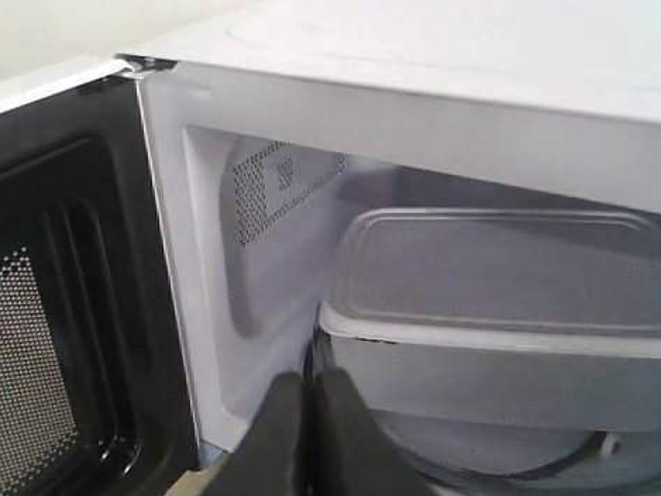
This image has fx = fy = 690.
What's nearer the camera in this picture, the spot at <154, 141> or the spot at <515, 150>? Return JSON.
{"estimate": "spot at <515, 150>"}
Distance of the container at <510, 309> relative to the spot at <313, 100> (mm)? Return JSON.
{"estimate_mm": 164}
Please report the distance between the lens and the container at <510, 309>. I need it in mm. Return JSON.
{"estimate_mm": 359}
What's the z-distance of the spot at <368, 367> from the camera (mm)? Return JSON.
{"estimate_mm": 364}
